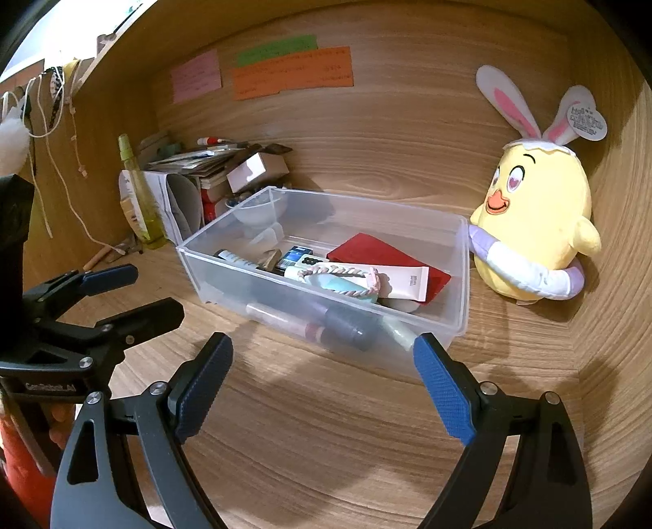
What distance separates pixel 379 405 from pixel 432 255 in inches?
7.33

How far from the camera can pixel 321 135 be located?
343mm

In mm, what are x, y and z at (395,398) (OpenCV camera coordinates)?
(57, 99, 170)

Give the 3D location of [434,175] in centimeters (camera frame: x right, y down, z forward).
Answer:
(15.9, -13.4, 31.2)

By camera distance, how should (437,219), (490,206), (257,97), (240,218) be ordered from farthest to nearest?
(257,97) → (240,218) → (437,219) → (490,206)

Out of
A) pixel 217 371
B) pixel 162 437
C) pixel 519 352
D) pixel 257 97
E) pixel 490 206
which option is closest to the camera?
pixel 162 437

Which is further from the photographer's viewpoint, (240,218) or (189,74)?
(189,74)

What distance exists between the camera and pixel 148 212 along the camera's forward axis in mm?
358

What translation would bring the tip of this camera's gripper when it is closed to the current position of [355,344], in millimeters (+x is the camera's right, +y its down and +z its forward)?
(25, 20, 57)

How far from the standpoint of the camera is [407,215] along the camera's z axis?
0.266m

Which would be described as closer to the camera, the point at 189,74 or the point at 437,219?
the point at 437,219

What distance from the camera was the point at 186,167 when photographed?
304 mm

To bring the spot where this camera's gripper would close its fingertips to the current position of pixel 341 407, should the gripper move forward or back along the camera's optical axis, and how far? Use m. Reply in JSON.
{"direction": "forward", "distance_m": 0.041}

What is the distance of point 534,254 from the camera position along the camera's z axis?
6.28 inches

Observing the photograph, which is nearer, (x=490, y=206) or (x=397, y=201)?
(x=490, y=206)

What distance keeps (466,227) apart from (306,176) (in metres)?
0.267

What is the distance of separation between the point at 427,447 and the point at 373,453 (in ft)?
0.130

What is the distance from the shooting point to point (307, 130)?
345 mm

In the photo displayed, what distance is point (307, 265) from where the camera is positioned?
10.94 inches

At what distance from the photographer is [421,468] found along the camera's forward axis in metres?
0.122

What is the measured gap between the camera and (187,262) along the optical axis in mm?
232

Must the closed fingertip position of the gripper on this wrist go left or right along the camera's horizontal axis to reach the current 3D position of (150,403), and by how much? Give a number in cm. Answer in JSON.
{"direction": "left", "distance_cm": 5.5}

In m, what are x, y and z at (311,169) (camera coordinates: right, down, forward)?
(-0.017, -0.162, 0.385)

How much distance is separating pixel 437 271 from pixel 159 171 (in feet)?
1.382

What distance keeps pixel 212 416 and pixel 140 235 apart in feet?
1.292

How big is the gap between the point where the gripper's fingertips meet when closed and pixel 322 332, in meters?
0.070

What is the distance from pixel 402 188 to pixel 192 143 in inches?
16.89
